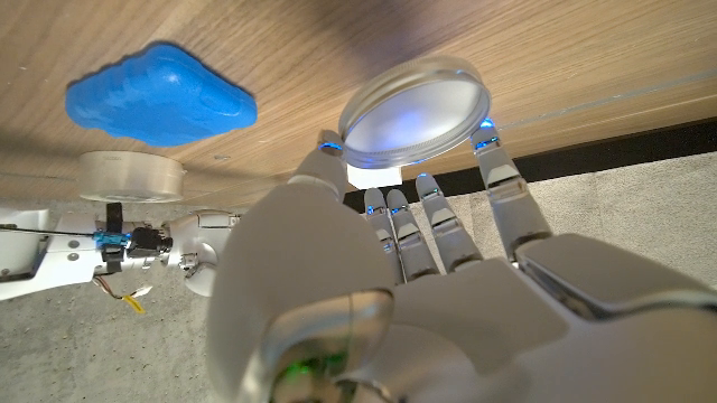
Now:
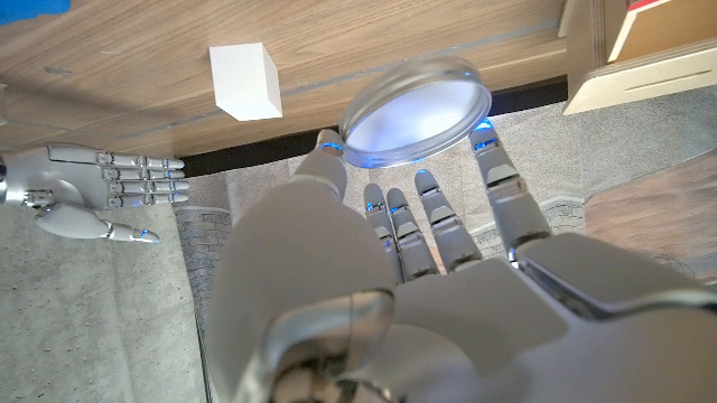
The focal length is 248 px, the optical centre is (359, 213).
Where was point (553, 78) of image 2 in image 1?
out of view
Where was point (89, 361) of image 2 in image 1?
[203, 389]
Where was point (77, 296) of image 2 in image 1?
[200, 328]
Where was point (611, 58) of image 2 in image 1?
out of view
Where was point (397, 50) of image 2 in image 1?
[537, 108]
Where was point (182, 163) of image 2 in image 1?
hidden
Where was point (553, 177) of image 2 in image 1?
out of view
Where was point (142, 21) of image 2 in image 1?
[299, 117]
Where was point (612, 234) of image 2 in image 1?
out of view
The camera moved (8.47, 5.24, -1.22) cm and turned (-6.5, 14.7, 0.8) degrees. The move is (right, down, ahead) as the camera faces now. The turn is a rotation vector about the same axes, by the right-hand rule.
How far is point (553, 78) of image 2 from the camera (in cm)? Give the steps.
Same point in image 1: out of view, so can't triangulate
Depth by eye ≈ 51.8 cm
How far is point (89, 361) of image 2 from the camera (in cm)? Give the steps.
Same point in image 1: (203, 389)
Lens distortion: small, but non-square pixels can throw off triangulation
Depth by eye ≈ 69.9 cm
